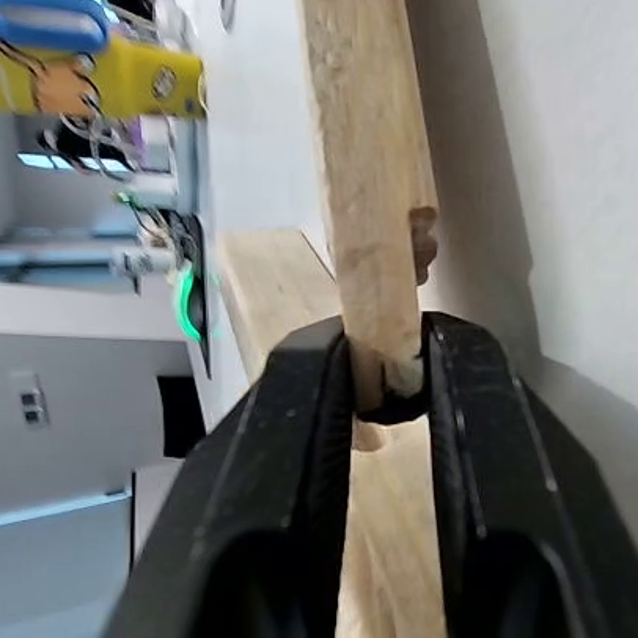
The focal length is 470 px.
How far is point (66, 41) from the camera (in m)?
0.457
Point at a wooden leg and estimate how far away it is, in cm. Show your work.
Location: (366, 120)
Edge pixels: (322, 147), (426, 133)
Size in pixels = √((426 − 322)² + (147 − 133)²) = 105 px
Real size ≈ 2.0 cm
Distance = focal length × real size ÷ size in pixels = 470 × 2.0 ÷ 105 = 9.0 cm
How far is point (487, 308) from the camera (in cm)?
10.8
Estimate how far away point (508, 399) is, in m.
0.068
